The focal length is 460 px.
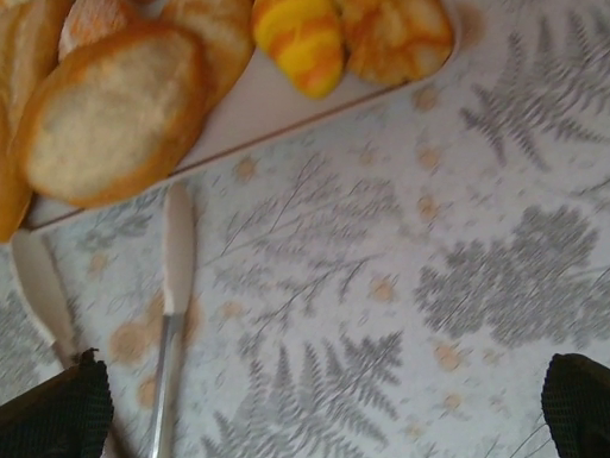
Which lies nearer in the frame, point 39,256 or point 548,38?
point 548,38

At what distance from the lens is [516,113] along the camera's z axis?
0.304m

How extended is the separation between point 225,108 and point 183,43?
6.3 cm

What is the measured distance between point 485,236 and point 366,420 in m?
0.142

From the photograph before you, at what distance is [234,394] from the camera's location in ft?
1.051

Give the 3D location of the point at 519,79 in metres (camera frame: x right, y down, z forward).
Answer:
(0.145, -0.101, 0.307)

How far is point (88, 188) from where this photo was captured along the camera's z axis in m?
0.299

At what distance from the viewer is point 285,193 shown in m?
0.334

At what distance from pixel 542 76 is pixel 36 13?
0.375 meters

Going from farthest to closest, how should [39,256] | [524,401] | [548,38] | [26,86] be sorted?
[39,256] > [26,86] > [548,38] > [524,401]

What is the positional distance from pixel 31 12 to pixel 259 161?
21.4 centimetres

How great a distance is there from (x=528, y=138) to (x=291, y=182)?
0.162m

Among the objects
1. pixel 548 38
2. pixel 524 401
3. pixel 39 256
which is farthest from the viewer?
pixel 39 256

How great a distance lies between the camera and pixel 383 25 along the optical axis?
307mm

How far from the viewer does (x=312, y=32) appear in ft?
1.000

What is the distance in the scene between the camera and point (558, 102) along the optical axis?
29.9cm

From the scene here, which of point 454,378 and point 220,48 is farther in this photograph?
point 220,48

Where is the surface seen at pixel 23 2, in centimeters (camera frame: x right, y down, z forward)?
(-22.3, -17.9, 36.9)

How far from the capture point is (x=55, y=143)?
28.3 cm

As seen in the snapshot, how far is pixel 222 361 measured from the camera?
1.069 ft

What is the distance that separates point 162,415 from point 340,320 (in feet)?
0.469

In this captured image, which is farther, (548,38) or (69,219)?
(69,219)

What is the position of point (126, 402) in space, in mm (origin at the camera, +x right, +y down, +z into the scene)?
(-129, 126, 338)
